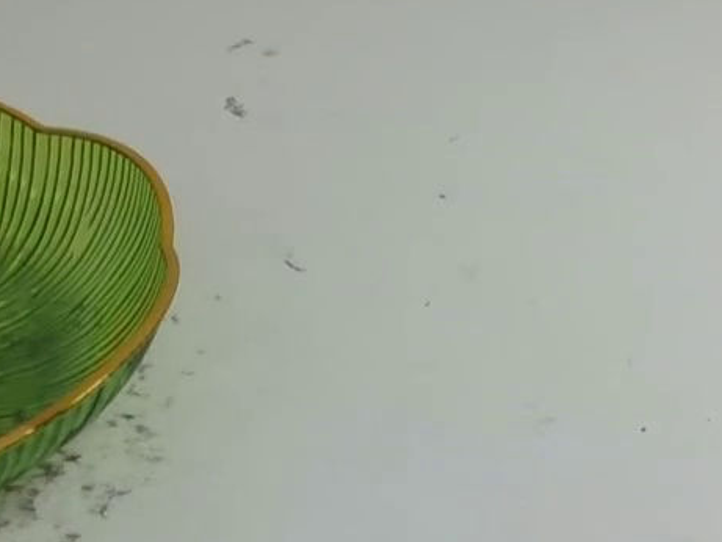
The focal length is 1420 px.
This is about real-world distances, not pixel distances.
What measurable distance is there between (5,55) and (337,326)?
0.26 m

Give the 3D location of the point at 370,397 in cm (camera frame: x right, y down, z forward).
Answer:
(0.3, 3.7, 41.7)

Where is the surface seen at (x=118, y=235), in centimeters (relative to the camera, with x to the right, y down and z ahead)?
(-7.4, -1.0, 44.8)

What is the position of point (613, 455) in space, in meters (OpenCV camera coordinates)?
(0.070, 0.051, 0.390)

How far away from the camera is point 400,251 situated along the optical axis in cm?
49.1

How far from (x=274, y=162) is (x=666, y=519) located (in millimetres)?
241

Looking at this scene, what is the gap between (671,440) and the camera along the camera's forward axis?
0.40 metres

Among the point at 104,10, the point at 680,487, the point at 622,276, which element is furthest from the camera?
the point at 104,10

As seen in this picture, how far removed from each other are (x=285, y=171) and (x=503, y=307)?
12.4 centimetres

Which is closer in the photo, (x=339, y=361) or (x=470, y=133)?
(x=339, y=361)

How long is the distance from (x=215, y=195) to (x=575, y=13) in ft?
0.79

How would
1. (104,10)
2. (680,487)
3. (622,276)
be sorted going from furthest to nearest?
1. (104,10)
2. (622,276)
3. (680,487)

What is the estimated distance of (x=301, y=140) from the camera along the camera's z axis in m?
0.57

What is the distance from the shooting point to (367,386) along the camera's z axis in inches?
16.55

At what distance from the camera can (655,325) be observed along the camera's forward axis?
1.467 ft

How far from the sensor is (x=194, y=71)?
627 mm

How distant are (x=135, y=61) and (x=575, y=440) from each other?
0.32m

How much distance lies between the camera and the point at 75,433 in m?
0.37

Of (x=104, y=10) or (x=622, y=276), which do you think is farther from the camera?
(x=104, y=10)

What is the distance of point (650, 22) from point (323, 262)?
0.27 meters

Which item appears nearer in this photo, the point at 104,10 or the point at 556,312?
the point at 556,312

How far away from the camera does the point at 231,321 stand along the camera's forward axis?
45.4 cm

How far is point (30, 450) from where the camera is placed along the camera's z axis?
0.35m
